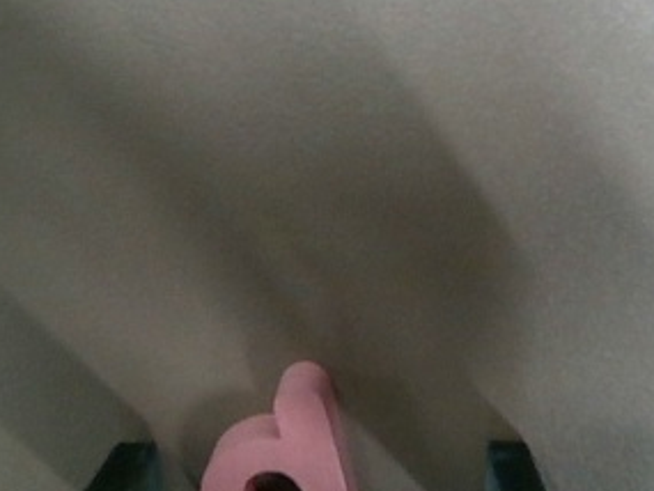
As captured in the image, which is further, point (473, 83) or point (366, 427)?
point (366, 427)

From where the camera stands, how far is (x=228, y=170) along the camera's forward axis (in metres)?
0.143

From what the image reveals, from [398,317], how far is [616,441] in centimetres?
4.3

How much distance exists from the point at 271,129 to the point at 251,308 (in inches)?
1.20

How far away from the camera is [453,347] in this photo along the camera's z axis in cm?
14.9

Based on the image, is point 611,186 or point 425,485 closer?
point 611,186

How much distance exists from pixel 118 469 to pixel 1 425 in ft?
0.082

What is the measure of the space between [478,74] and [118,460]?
8.8 cm

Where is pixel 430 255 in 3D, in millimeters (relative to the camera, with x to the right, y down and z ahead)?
(17, 1, 144)

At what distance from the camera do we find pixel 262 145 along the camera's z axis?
0.141 metres

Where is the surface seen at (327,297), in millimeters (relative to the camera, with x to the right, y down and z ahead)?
(0, 8, 148)

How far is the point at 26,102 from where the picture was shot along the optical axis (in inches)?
5.62

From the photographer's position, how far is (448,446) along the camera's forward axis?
155 millimetres

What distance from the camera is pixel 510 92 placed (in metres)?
0.135

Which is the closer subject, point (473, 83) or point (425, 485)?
point (473, 83)

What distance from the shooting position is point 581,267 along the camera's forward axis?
0.143 metres

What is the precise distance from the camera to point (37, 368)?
0.158 meters

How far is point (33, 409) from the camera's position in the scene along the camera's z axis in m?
0.160

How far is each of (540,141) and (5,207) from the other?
0.087 metres

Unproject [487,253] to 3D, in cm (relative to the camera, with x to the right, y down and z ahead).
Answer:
(2.6, 0.1, 14.3)

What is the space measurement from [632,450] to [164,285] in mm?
84
